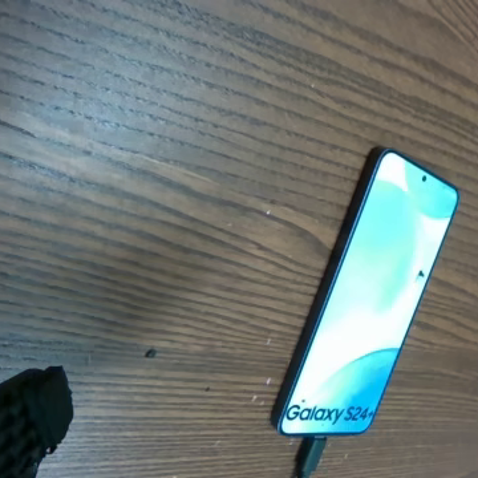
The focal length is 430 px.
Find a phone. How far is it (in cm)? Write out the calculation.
Pixel: (401, 210)
Edge pixels: (315, 434), (418, 166)
Apparent span = sqrt((418 - 315)**2 + (434 - 166)**2) = 287 px
True span ~ 15.5 cm
Distance from the camera = focal length * true span / apparent span = 430 * 15.5 / 287 = 23.2 cm
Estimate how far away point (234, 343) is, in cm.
20.0
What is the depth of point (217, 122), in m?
0.168
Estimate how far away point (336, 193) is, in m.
0.211
